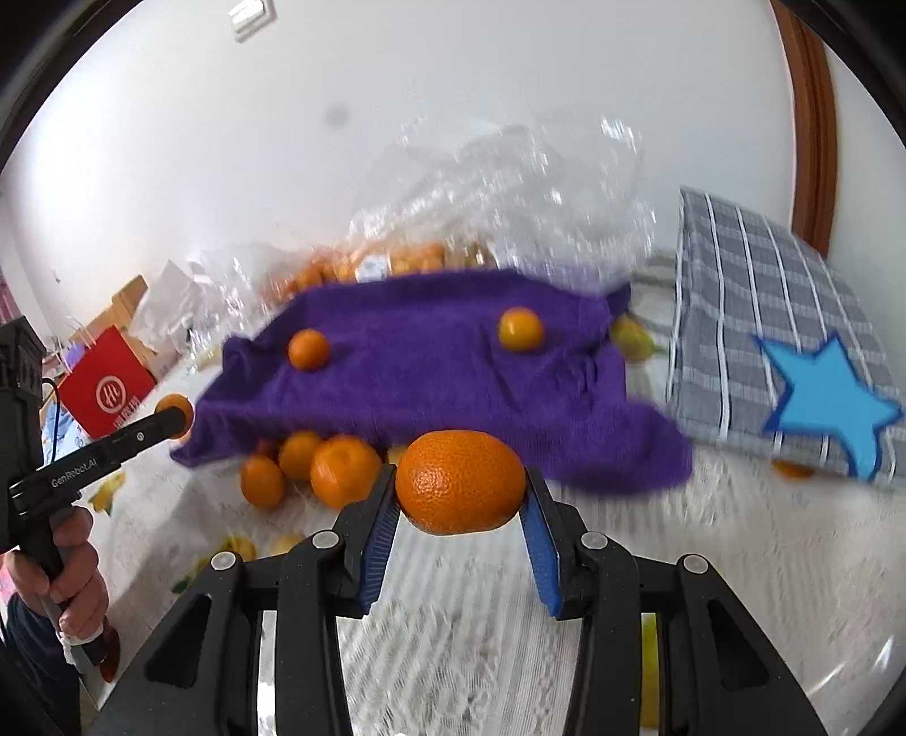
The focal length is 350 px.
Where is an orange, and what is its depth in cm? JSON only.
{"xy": [460, 481], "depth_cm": 9.6}
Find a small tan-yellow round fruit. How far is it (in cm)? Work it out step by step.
Pixel: (520, 330)
Edge pixels: (498, 329), (543, 329)
Apparent span = 543 − 498 = 45 px
Real span ≈ 3.4 cm
Distance = focal length × real span / apparent span = 350 × 3.4 / 45 = 26.4 cm
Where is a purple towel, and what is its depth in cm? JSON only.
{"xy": [419, 361], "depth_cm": 28.3}
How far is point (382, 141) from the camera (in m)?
0.405
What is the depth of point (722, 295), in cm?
22.9
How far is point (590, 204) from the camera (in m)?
0.285
